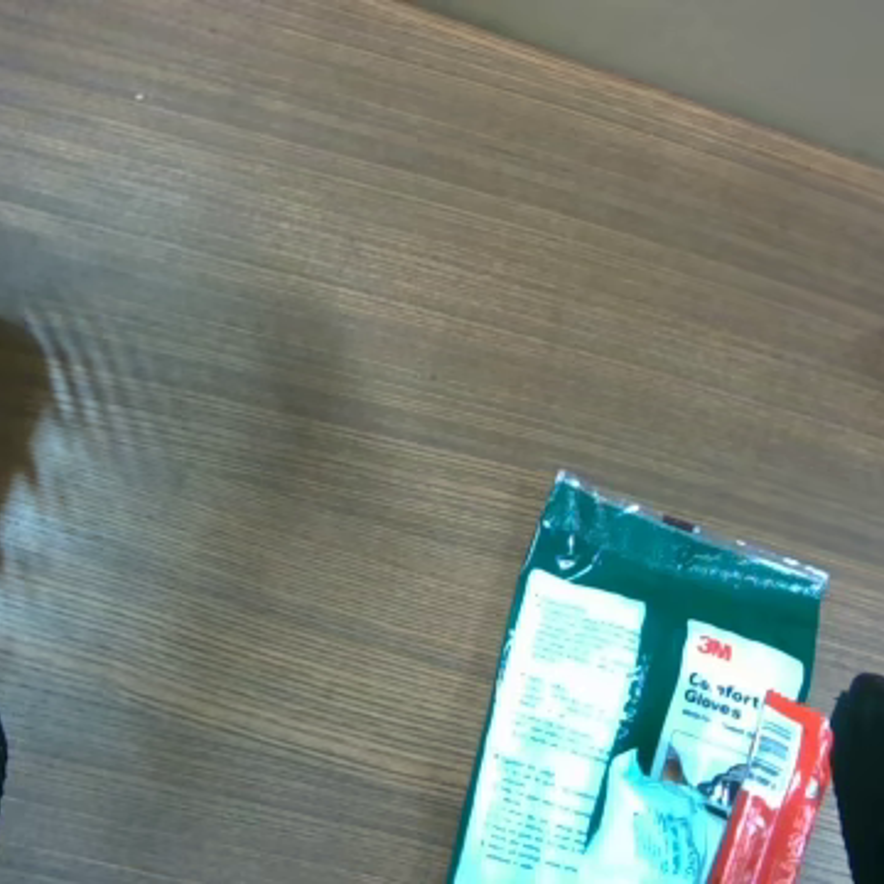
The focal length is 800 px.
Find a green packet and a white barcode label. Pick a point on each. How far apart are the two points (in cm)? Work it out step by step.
Green packet: at (666, 617), depth ≈ 34.4 cm
White barcode label: at (774, 752), depth ≈ 33.5 cm
Difference in the image plane ≈ 7.0 cm
Depth difference = 34.4 - 33.5 = 0.9 cm
Distance = sqrt(difference in the image plane^2 + depth difference^2) = sqrt(7.0^2 + 0.9^2) = 7.1 cm
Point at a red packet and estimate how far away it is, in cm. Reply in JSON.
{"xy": [774, 806], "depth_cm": 32.8}
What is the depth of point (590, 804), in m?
0.32
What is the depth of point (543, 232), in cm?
40.7
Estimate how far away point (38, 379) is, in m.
0.35
